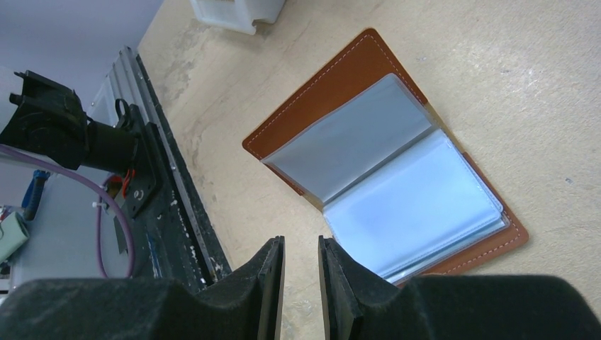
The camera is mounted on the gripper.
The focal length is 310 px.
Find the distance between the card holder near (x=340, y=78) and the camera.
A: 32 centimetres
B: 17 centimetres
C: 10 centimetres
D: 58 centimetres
B
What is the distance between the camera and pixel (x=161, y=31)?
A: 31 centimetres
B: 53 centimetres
B
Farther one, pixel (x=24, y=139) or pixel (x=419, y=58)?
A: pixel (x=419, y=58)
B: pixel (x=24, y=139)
B
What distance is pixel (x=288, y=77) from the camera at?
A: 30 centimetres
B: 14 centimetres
A
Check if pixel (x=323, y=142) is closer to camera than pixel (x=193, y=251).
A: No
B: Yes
B
